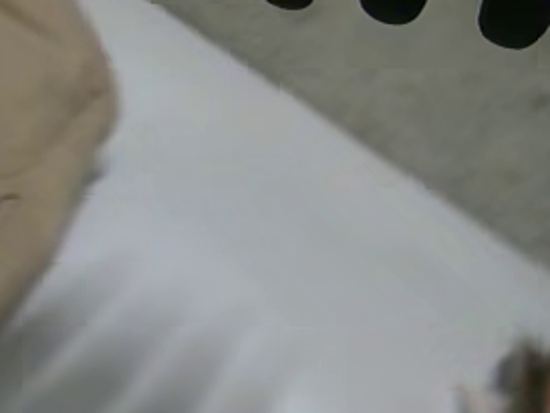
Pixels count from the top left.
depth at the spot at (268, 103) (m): 0.658
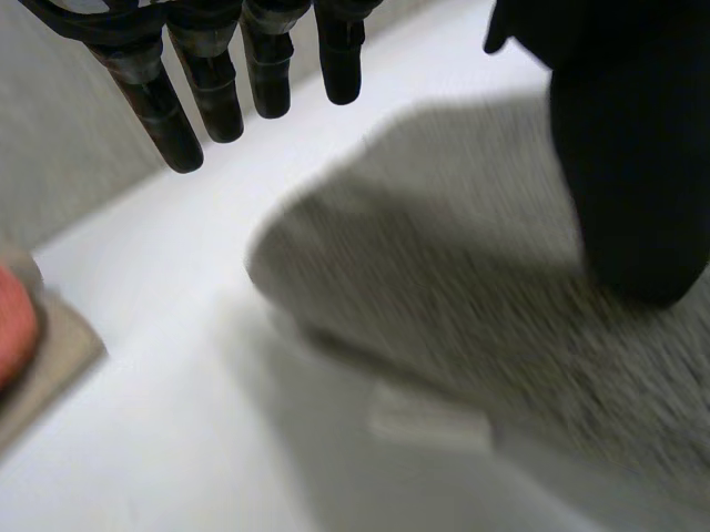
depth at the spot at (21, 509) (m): 0.201
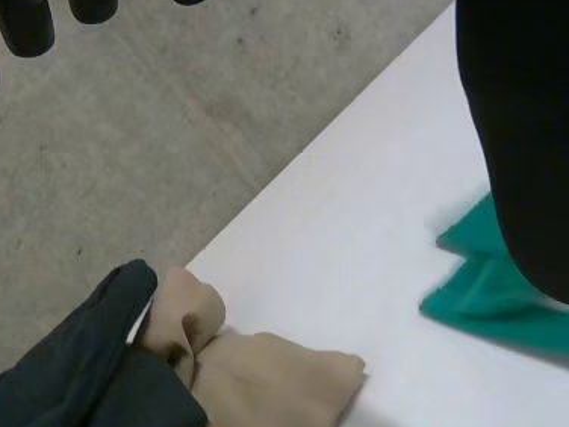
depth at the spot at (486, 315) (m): 0.323
